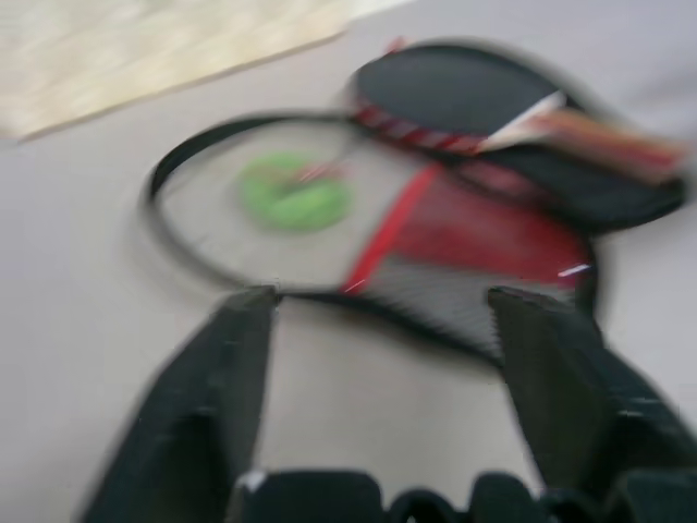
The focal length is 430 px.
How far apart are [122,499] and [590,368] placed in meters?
0.071

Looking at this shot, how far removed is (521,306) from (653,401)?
3.0cm

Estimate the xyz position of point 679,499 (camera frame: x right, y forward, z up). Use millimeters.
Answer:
(39, 51, -28)

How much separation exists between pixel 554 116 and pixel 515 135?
0.127ft

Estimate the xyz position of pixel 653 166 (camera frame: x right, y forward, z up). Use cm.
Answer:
(19.0, 26.8, 6.2)

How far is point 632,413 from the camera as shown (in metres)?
0.066

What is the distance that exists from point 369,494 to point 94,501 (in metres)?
0.036

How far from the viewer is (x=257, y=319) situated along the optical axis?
0.283 ft

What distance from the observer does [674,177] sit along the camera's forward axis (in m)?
0.276

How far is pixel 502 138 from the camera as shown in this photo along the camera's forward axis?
1.006 ft

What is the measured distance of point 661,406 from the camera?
67 millimetres

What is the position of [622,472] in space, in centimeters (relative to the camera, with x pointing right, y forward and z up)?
(4.3, 6.8, -3.3)

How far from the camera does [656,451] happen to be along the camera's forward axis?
65 millimetres

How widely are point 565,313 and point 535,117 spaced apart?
285 millimetres

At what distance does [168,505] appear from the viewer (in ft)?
0.200

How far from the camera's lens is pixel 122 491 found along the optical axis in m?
0.055

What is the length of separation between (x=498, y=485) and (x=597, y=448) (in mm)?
23

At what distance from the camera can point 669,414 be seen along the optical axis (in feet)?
0.217
